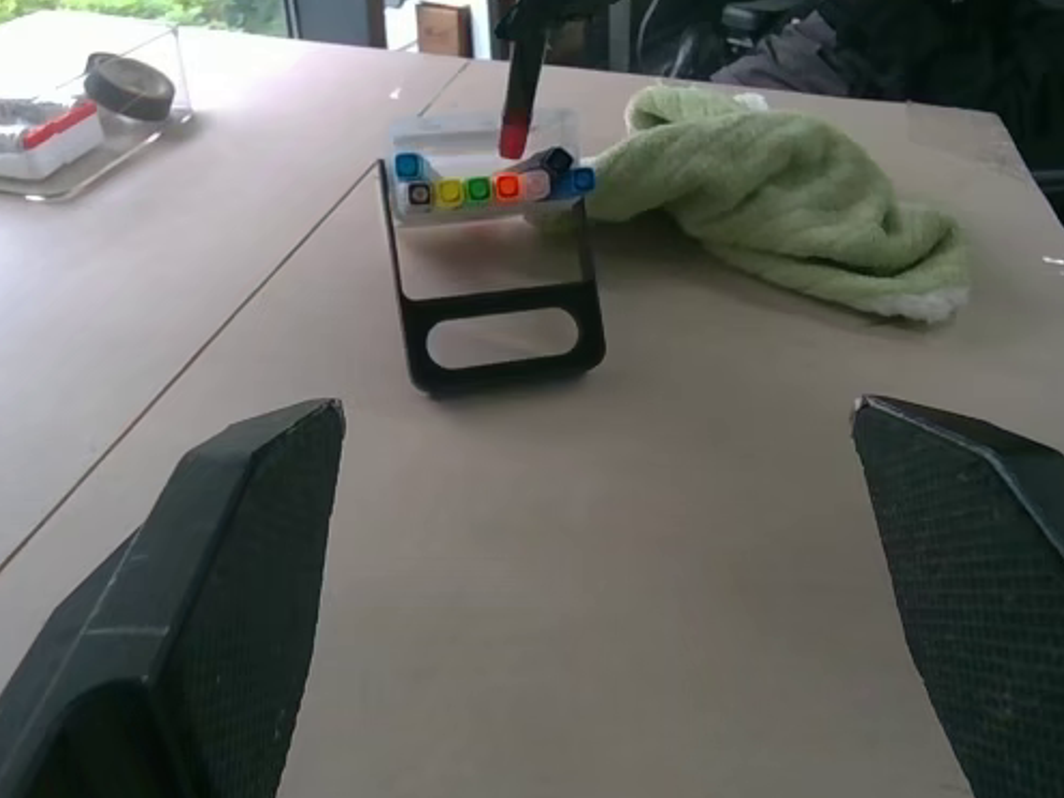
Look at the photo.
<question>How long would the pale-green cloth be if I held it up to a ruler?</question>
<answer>Around 0.159 meters</answer>
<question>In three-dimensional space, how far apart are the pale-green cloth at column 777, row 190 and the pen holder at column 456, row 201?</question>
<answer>Around 0.166 meters</answer>
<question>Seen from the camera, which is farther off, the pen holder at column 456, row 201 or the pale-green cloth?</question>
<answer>The pale-green cloth</answer>
